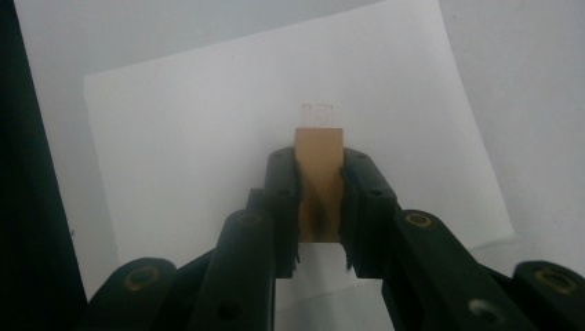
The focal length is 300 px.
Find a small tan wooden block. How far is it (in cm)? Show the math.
Location: (318, 141)
Opposite edges: (319, 128), (319, 242)
Apparent size = 242 - 128 = 114 px
True size ≈ 3.5 cm
Distance = focal length · true size / apparent size = 300 · 3.5 / 114 = 9.2 cm
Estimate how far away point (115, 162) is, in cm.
11.4
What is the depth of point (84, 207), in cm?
11.2
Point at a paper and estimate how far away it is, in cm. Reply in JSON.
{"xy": [196, 111], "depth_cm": 11.7}
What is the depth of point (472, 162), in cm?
11.7
